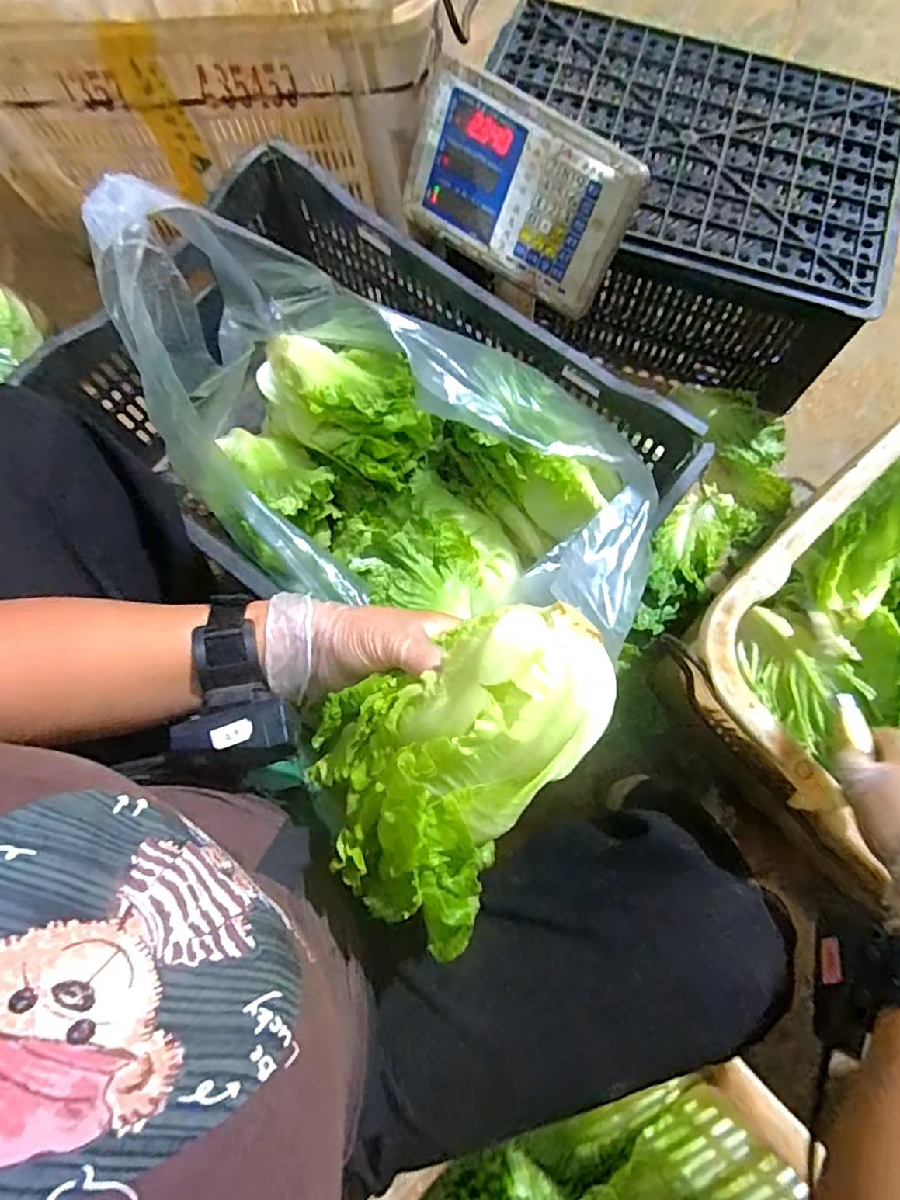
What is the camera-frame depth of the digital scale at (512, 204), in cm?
64.2
